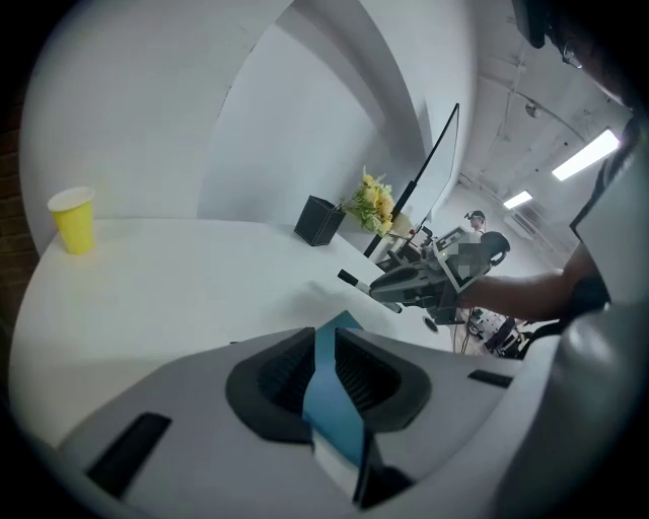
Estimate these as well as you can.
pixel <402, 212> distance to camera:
75.8 cm
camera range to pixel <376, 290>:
25.7 cm
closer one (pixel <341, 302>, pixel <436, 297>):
pixel <436, 297>
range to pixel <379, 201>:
39.5 cm
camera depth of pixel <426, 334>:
32.8 cm
